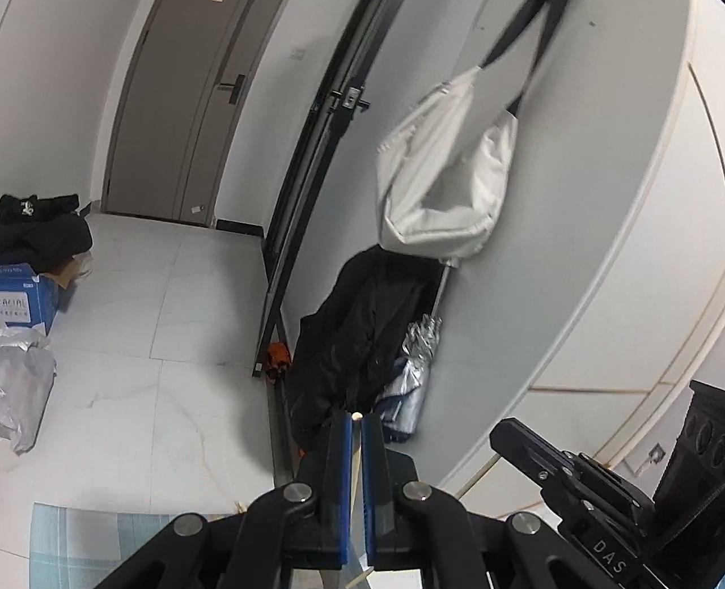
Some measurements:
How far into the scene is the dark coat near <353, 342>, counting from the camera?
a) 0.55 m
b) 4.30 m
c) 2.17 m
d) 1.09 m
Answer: a) 0.55 m
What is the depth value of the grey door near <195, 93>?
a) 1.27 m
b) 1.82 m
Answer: b) 1.82 m
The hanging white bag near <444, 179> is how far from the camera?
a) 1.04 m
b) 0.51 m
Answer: b) 0.51 m
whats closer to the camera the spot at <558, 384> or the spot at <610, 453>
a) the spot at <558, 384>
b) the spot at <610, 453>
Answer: a) the spot at <558, 384>
